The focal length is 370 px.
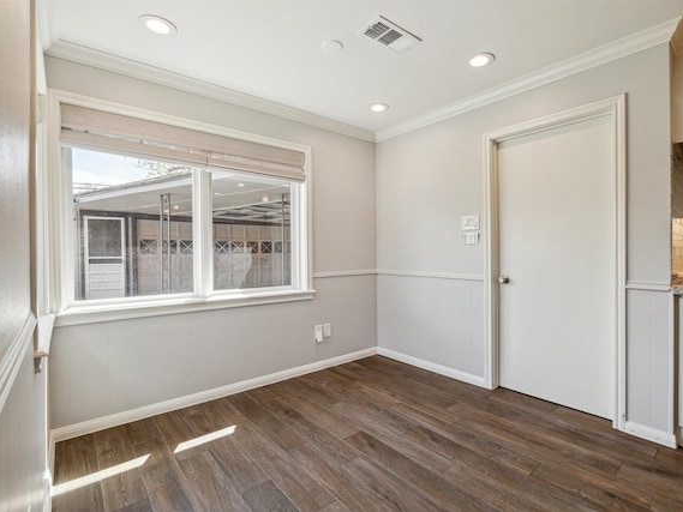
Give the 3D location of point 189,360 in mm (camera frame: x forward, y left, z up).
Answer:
(2943, 1195, -824)

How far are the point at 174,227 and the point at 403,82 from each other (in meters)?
2.16

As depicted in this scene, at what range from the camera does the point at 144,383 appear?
8.99 ft

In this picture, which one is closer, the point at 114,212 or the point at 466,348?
the point at 114,212

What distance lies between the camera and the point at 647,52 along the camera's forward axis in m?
2.21

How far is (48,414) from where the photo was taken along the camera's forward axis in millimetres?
2256

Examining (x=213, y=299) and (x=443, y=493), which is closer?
(x=443, y=493)

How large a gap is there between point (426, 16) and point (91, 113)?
223cm

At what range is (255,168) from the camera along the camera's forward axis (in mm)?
3240

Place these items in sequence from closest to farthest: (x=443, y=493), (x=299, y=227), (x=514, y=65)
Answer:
(x=443, y=493) < (x=514, y=65) < (x=299, y=227)

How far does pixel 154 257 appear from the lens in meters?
2.91

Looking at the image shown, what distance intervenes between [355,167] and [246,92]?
1.36 meters

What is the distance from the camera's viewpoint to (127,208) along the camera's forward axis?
2.80 m

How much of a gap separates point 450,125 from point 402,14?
4.86ft

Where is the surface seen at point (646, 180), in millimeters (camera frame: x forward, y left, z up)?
(2228, -1937, 479)

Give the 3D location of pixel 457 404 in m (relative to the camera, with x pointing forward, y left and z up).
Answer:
(2.83, -0.92, -1.17)

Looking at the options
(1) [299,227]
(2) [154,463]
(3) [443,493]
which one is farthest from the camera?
(1) [299,227]

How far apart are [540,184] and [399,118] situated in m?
1.53

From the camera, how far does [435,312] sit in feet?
11.7

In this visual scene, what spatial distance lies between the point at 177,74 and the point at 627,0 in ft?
9.57

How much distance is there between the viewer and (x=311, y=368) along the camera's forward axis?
3.62m

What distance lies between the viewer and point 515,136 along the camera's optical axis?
2952mm

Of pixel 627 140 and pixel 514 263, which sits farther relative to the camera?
pixel 514 263
